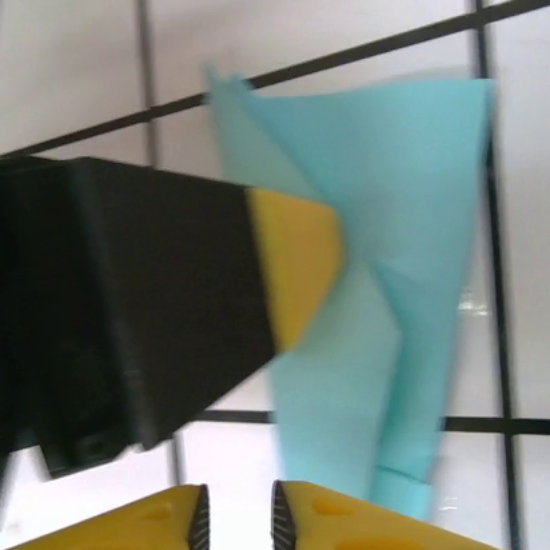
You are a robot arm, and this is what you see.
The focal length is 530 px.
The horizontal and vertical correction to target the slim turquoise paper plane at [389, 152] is 4.0 centimeters right and 4.9 centimeters up.
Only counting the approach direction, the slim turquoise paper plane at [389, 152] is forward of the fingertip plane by 7.6 centimeters.
